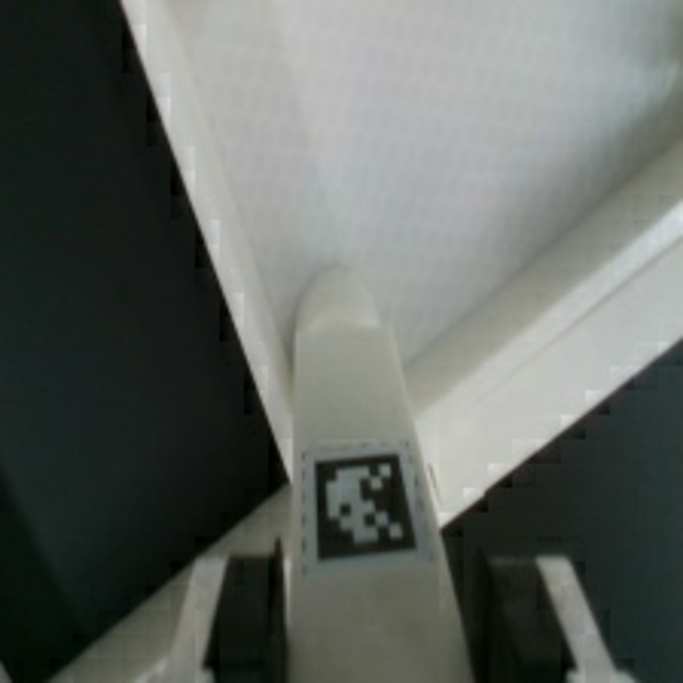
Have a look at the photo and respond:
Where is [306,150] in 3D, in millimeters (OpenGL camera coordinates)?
(-14, 37, -173)

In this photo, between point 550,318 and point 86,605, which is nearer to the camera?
point 550,318

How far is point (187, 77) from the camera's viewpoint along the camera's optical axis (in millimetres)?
158

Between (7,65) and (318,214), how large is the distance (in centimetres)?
10.8

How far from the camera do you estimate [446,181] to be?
0.179 metres

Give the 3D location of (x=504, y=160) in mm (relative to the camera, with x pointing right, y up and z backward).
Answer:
(59, 37, -179)

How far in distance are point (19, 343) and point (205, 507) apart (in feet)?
0.253

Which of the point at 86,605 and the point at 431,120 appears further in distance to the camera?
the point at 86,605

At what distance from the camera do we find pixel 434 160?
0.177 metres

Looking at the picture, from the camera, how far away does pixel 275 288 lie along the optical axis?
0.595 feet

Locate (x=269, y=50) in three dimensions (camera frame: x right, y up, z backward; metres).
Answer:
(-0.026, 0.055, -0.165)

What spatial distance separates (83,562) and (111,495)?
0.073 feet

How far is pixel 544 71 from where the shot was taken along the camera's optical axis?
0.569ft

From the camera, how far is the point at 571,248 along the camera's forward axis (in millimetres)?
178

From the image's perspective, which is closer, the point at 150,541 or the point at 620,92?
the point at 620,92

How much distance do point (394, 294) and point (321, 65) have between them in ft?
0.180

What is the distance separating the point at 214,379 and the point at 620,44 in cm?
16.6

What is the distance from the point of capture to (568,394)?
0.562 feet

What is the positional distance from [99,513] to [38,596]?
0.036m

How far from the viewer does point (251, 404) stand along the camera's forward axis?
193 millimetres

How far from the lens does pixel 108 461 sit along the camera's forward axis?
193 millimetres
